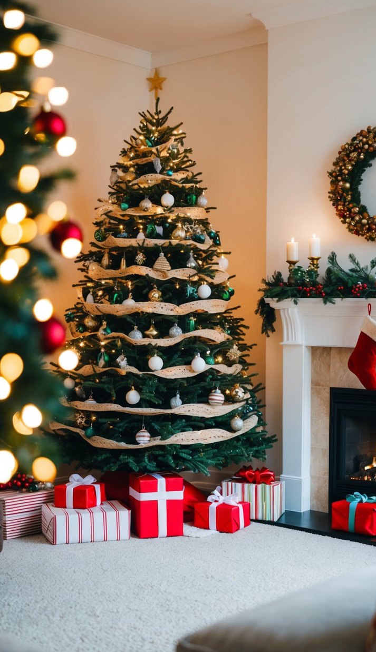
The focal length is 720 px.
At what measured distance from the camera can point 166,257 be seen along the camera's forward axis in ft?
14.2

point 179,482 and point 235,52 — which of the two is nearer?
point 179,482

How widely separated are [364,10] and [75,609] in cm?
361

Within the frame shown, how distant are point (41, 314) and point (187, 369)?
95.3 inches

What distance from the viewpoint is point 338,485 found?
4.40m

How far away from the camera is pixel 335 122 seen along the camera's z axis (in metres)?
4.37

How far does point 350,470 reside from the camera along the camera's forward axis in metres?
4.45

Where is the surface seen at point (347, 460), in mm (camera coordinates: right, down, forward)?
(984, 831, 4439)

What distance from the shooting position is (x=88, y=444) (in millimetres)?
4292

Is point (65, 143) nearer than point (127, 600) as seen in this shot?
Yes

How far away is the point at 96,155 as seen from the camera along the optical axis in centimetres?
522

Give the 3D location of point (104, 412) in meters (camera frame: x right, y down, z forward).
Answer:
(-0.48, 0.51, 4.18)

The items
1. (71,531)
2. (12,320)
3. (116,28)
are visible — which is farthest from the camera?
(116,28)

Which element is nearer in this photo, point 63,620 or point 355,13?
point 63,620

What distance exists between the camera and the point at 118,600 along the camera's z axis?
305 centimetres

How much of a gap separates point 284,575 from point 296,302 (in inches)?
63.7

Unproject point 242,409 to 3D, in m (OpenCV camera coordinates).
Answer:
(0.33, 0.51, 4.34)

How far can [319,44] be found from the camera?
4428mm

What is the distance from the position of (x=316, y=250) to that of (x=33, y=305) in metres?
2.82

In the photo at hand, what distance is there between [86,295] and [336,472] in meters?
1.88

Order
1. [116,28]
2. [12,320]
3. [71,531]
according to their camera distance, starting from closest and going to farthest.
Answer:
[12,320], [71,531], [116,28]

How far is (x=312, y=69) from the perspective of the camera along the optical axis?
446 cm

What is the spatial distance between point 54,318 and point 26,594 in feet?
5.98
